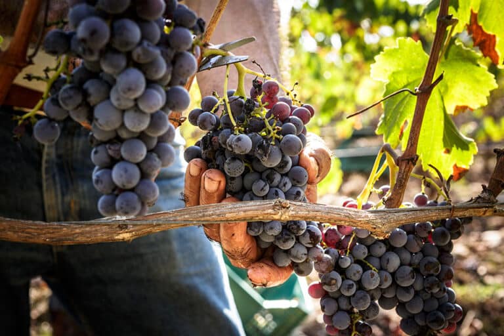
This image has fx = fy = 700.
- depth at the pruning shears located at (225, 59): 0.634 meters
